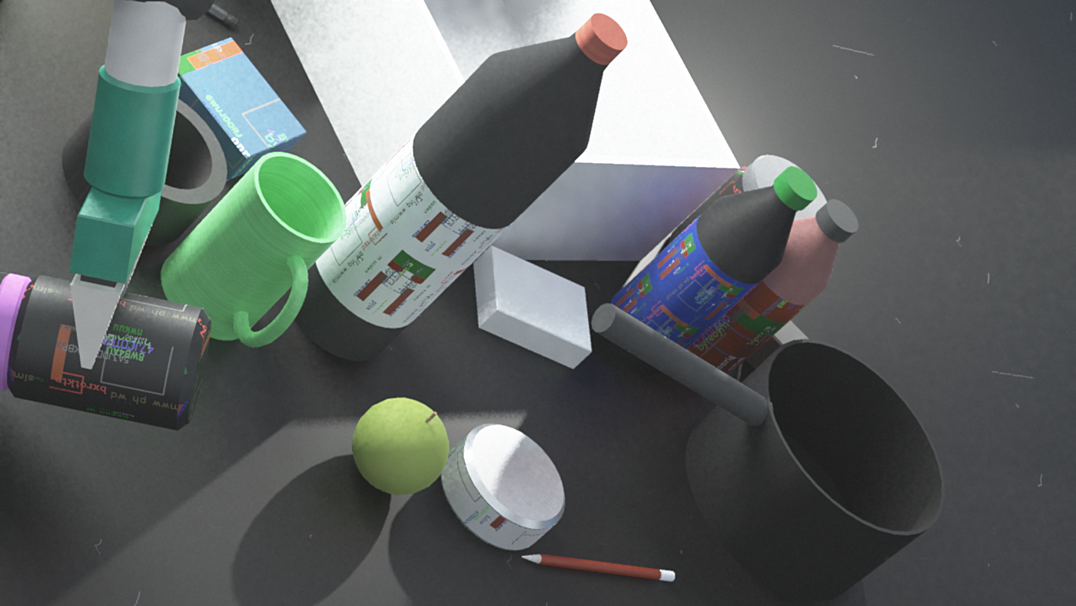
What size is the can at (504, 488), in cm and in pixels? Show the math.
Real size ≈ 8.4 cm
Opposite edges: (460, 441), (545, 532)
Apparent size = √((545 - 460)² + (532 - 441)²) = 125 px
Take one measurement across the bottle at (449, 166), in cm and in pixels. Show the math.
Real size ≈ 8.7 cm
Opposite edges: (415, 132), (509, 225)
Apparent size = √((509 - 415)² + (225 - 132)²) = 132 px
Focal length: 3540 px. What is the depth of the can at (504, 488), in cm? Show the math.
Depth = focal length × real size / apparent size = 3540 × 8.4 / 125 = 237.9 cm
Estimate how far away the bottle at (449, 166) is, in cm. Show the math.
Depth = focal length × real size / apparent size = 3540 × 8.7 / 132 = 233.3 cm
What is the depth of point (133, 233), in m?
2.048
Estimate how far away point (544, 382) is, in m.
2.537
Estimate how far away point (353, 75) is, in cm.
254.6
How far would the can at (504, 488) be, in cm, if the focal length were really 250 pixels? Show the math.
Depth = focal length × real size / apparent size = 250 × 8.4 / 125 = 16.8 cm
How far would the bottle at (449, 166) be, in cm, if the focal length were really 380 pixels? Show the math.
Depth = focal length × real size / apparent size = 380 × 8.7 / 132 = 25.0 cm
